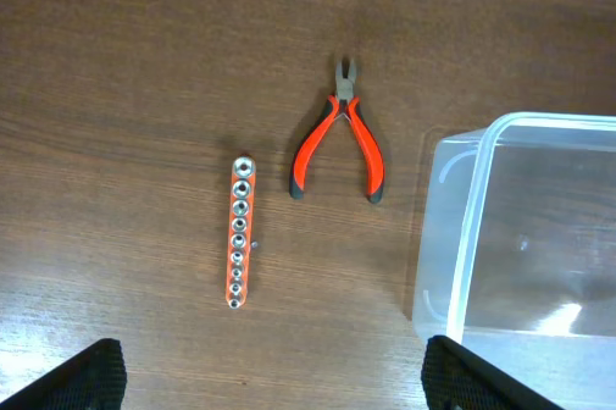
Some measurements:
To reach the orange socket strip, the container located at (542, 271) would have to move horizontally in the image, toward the left.
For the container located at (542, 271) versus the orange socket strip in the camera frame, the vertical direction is down.
